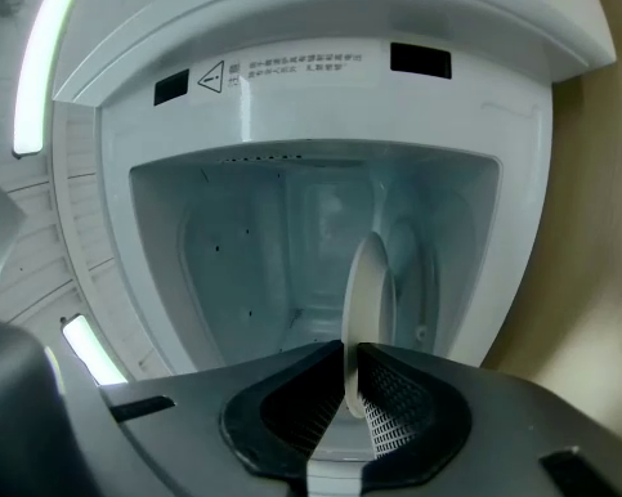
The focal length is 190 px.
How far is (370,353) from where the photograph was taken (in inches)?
3.66

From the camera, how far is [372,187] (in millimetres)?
271

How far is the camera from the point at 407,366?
7.0cm

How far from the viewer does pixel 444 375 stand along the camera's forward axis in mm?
57

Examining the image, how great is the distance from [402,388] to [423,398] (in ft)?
0.044

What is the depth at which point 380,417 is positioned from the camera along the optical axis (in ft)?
0.261

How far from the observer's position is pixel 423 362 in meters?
0.071

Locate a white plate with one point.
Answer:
(366, 289)

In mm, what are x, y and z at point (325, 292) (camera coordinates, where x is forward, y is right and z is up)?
(339, 24, -78)

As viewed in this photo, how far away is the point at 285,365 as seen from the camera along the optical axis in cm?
7.8

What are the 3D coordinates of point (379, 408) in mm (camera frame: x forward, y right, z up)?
(82, 32, -86)

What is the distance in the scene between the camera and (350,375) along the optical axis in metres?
0.102
